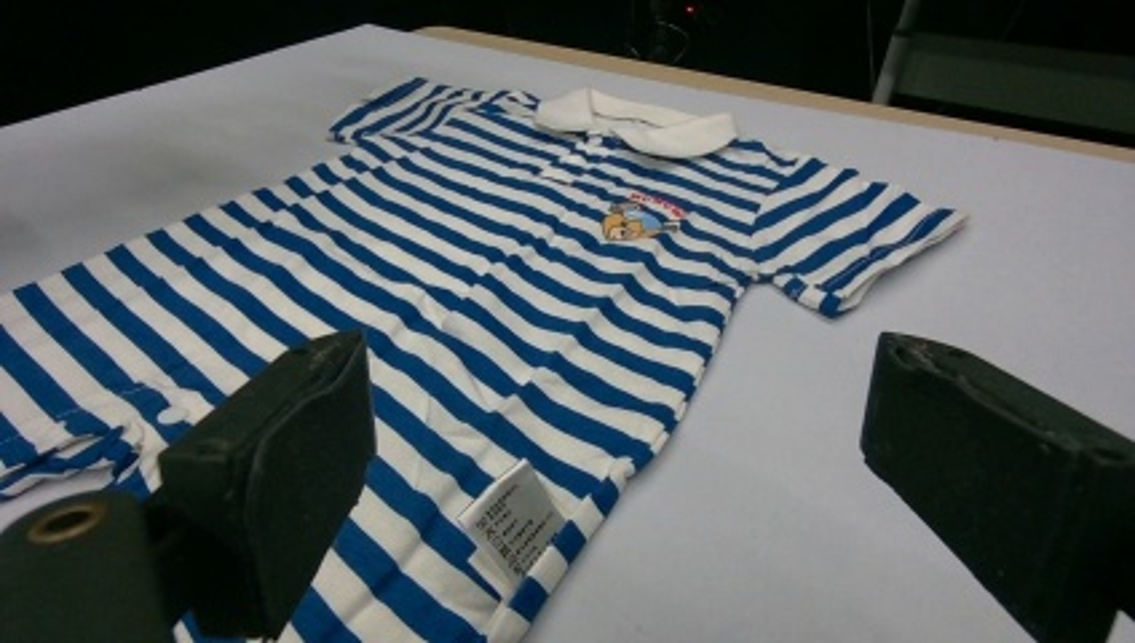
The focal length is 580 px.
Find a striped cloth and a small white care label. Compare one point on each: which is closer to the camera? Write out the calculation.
Striped cloth: pixel (542, 258), depth: about 27.7 cm
Small white care label: pixel (509, 521), depth: about 15.6 cm
Depths: 15.6 < 27.7
Answer: small white care label
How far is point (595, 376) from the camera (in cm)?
21.7
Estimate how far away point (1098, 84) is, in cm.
126.3
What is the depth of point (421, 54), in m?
0.537
